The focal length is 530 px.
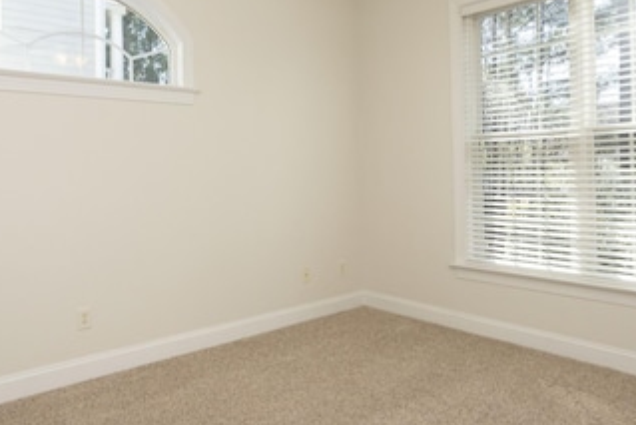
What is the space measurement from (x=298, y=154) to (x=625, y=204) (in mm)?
2219

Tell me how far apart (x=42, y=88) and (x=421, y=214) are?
9.35 feet

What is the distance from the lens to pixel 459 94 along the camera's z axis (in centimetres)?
393

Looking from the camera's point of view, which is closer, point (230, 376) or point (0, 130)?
point (0, 130)

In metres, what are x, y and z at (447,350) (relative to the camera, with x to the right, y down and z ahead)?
(0.82, 0.87, 3.65)

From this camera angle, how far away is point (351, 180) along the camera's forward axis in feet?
15.4

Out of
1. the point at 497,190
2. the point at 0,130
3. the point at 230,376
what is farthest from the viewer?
the point at 497,190

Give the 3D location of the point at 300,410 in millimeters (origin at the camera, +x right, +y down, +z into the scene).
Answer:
(-106, 970, 2767)

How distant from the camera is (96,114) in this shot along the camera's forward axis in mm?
3049

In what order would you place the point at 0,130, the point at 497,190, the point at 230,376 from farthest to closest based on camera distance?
the point at 497,190 → the point at 230,376 → the point at 0,130

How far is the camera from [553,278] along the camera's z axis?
360 centimetres

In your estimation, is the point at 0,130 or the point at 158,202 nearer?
the point at 0,130

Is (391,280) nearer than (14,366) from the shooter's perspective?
No

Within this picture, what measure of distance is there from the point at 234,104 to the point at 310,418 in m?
2.16

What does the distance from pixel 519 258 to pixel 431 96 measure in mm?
1330

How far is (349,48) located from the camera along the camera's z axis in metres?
4.62

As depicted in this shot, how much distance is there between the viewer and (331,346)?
3720 mm

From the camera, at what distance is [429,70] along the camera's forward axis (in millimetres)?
4110

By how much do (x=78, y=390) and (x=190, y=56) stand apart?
2.16 metres

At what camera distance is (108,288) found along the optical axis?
3180 mm

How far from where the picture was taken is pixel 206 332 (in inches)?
145

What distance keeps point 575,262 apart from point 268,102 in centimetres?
235

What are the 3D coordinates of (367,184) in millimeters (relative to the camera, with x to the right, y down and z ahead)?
(411, -266, 4671)
